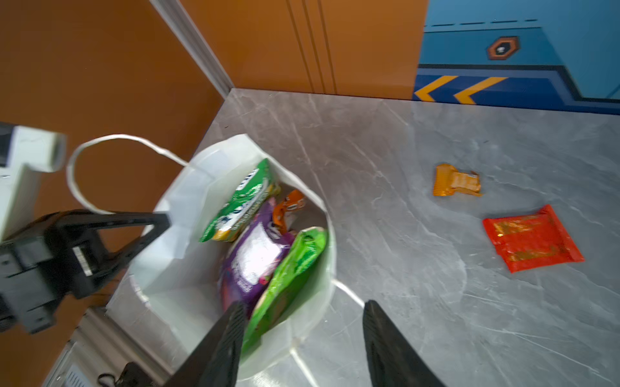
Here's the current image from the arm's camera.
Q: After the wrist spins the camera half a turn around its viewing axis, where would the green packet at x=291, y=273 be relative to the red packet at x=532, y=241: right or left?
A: right
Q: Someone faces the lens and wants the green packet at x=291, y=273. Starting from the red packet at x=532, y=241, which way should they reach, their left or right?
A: right
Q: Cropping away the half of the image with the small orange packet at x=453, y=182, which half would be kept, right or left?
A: left
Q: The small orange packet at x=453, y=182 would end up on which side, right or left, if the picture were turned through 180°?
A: left
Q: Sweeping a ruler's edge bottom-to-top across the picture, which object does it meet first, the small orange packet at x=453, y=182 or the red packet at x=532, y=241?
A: the red packet
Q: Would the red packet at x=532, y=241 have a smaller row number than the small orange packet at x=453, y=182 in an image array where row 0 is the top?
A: no
